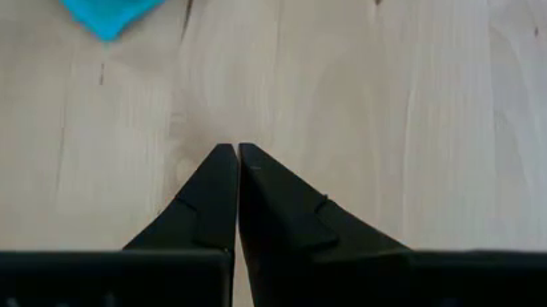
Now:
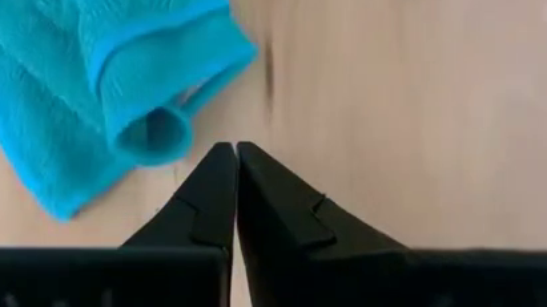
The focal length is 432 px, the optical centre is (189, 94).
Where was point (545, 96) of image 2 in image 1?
[358, 58]
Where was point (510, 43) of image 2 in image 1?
[346, 22]
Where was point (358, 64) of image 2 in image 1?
[252, 14]
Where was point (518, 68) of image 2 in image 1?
[347, 38]
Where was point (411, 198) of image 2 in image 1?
[265, 107]
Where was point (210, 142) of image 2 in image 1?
[136, 45]
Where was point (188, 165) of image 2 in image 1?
[115, 58]
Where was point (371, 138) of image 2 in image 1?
[249, 64]
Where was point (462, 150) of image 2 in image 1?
[303, 82]
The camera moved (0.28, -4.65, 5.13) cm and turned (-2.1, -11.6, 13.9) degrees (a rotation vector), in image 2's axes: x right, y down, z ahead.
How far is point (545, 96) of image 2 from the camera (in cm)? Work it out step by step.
Match in image 1: (358, 58)
Lens distortion: small
With the camera's turn undone = (358, 58) rotated by (2.1, 11.6, -13.9) degrees = (452, -18)
Parallax in y = -18 - 96 = -114 px
Pixels from centre = -18 - 94 = -112 px
Depth = (focal length · move down - pixels from centre · move ahead) / parallax = (432 · (-4.65) - (-112) · 5.13) / (-114) = (-2008.8 - (-574.56)) / (-114) = -1434.24 / (-114) = 12.6 cm
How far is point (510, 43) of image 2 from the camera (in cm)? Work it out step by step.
Match in image 1: (346, 22)
Lens distortion: small
With the camera's turn undone = (346, 22) rotated by (2.1, 11.6, -13.9) degrees = (428, -53)
Parallax in y = -53 - 43 = -96 px
Pixels from centre = -53 - 94 = -147 px
Depth = (focal length · move down - pixels from centre · move ahead) / parallax = (432 · (-4.65) - (-147) · 5.13) / (-96) = (-2008.8 - (-754.11)) / (-96) = -1254.69 / (-96) = 13.1 cm
